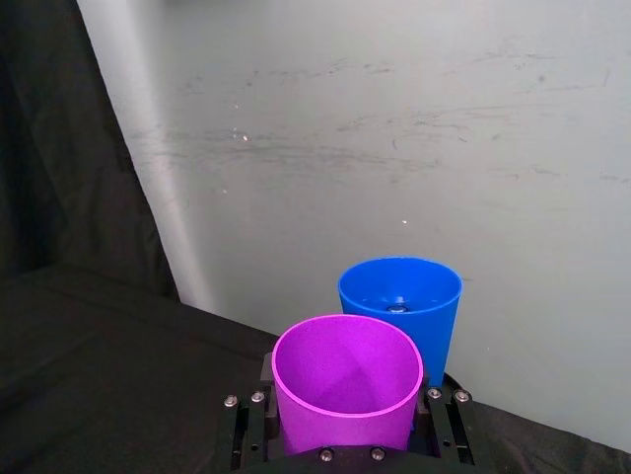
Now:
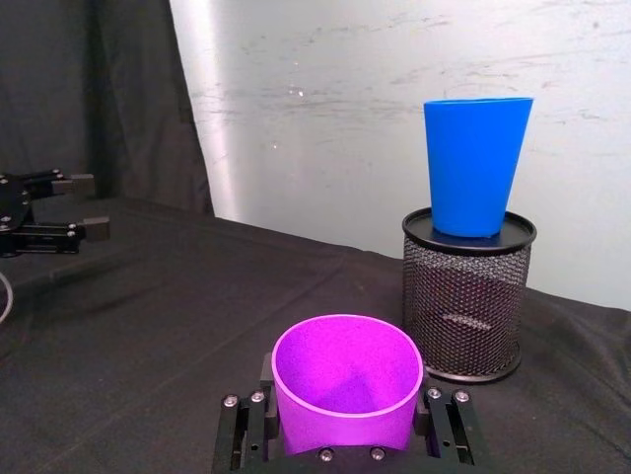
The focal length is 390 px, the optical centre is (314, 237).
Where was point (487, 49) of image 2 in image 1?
[433, 99]
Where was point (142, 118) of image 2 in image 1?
[75, 174]
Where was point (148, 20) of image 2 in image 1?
[69, 67]
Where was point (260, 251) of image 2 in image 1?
[198, 353]
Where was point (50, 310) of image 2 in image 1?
out of view
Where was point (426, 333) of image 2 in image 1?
out of view
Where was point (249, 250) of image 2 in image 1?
[186, 352]
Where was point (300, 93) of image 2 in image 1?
[244, 137]
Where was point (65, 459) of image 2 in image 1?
out of view
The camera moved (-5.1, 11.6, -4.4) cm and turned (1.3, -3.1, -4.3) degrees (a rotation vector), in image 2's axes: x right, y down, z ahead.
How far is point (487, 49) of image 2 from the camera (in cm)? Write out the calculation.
Match in image 1: (433, 99)
Lens distortion: small
Without the rotation = (433, 99) rotated by (-1.3, 3.1, 4.3) degrees = (465, 117)
Parallax in y = 117 - 49 = 68 px
Pixels from centre = 117 - 237 = -120 px
Depth = (focal length × move down - pixels from centre × move ahead) / parallax = (390 × 11.6 - (-120) × (-4.4)) / 68 = (4524 - 528) / 68 = 3996 / 68 = 58.8 cm
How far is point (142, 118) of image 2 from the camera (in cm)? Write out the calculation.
Match in image 1: (75, 174)
Lens distortion: small
Without the rotation = (75, 174) rotated by (-1.3, 3.1, 4.3) degrees = (109, 168)
Parallax in y = 168 - 118 = 50 px
Pixels from centre = 168 - 237 = -69 px
Depth = (focal length × move down - pixels from centre × move ahead) / parallax = (390 × 11.6 - (-69) × (-4.4)) / 50 = (4524 - 303.6) / 50 = 4220.4 / 50 = 84.4 cm
